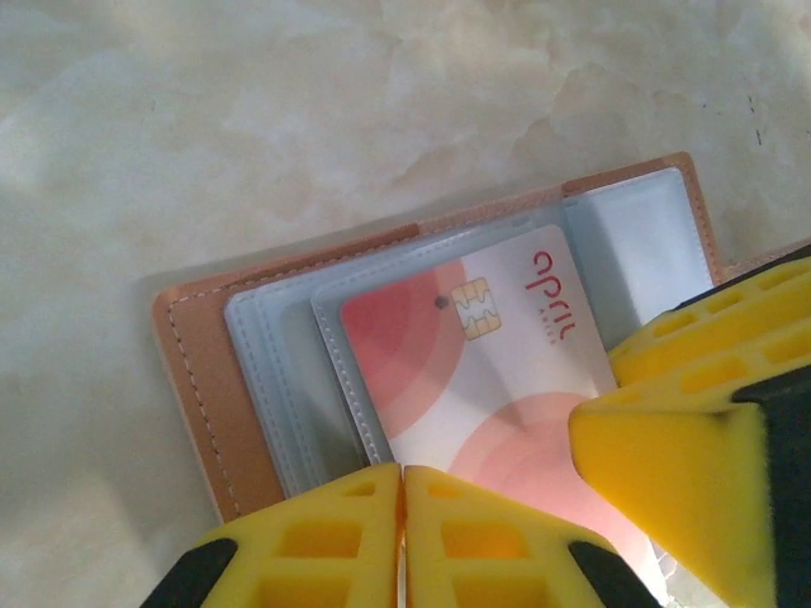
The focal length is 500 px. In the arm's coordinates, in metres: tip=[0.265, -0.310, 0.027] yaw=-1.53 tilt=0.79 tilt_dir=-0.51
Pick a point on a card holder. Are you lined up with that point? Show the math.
Card holder: pixel (203, 380)
Spot straight below the gripper: (370, 480)
Gap right in the image ≈ -0.035 m
Gap up in the image ≈ 0.019 m
Image right, in the arm's axes = (cos(yaw), sin(yaw)) = (cos(-1.53), sin(-1.53)) = (0.041, -0.999)
Image up, in the arm's axes = (-sin(yaw), cos(yaw)) = (0.999, 0.041)
Move = gap right × image right + gap up × image up = -0.035 × (0.041, -0.999) + 0.019 × (0.999, 0.041) = (0.018, 0.036) m
Goal = tip + move = (0.265, -0.310) + (0.018, 0.036) = (0.283, -0.274) m
Distance to move = √(0.018² + 0.036²) = 0.040 m
Lined up (within 0.02 m)? 0.040 ≥ 0.02, so no
